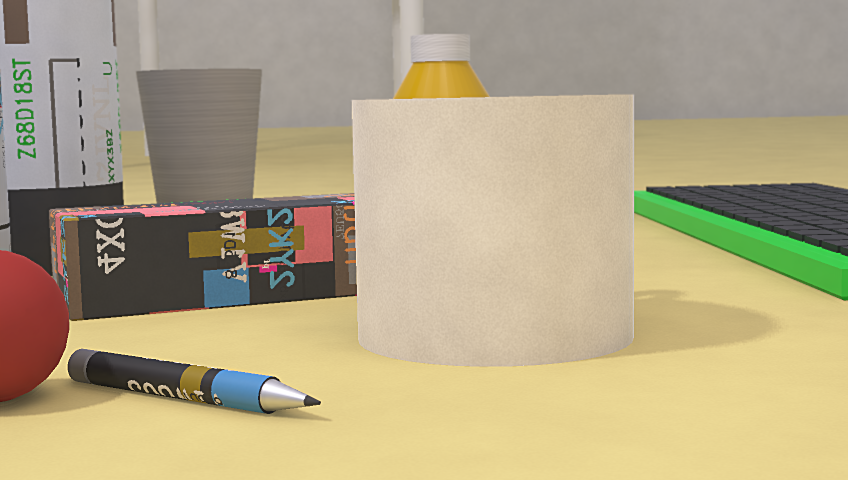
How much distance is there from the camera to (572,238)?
0.345m

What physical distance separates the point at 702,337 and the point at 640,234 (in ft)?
0.943

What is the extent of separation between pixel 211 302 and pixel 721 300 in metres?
0.190

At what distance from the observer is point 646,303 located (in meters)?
0.444

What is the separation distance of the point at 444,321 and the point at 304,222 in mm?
130

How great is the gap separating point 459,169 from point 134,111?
341.0 cm

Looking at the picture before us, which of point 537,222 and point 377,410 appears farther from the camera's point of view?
point 537,222

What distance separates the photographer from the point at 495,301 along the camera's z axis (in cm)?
34.3

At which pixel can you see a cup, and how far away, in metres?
[201, 132], 0.636 metres

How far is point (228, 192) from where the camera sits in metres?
0.648

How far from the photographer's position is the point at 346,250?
1.542 feet

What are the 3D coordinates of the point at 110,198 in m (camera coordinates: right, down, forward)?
(-0.147, -0.020, 0.567)

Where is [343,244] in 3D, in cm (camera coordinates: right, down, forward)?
(-3.1, 0.2, 46.9)

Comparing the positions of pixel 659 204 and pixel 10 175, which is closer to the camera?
pixel 10 175

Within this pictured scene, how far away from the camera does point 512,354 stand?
0.344 m

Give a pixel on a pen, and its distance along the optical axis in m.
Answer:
[186, 381], 0.307 m

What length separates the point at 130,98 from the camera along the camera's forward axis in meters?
3.609

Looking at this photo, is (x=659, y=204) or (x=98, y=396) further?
(x=659, y=204)

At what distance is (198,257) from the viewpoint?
17.59 inches
